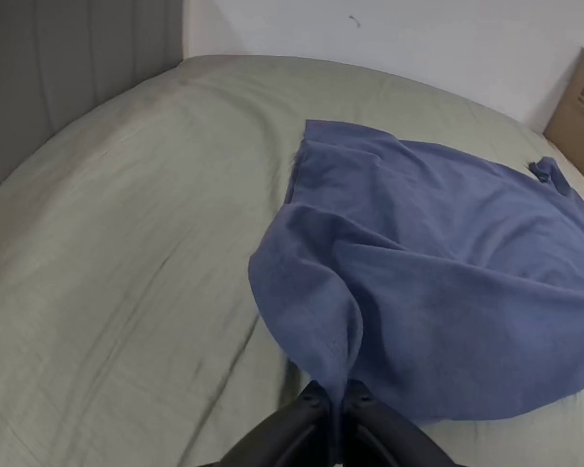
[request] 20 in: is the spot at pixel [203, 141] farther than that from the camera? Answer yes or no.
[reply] No.
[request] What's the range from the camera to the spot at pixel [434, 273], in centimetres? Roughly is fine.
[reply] In this image, the depth of the spot at pixel [434, 273] is roughly 18 cm.
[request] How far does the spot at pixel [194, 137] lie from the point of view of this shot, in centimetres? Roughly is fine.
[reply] Looking through the camera, the spot at pixel [194, 137] is about 33 cm away.
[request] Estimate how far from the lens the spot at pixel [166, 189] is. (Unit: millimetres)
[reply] The spot at pixel [166, 189] is at a depth of 248 mm.
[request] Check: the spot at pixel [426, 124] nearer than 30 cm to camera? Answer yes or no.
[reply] No.
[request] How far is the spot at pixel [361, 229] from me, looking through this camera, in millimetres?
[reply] From the viewpoint of this photo, the spot at pixel [361, 229] is 203 mm away.
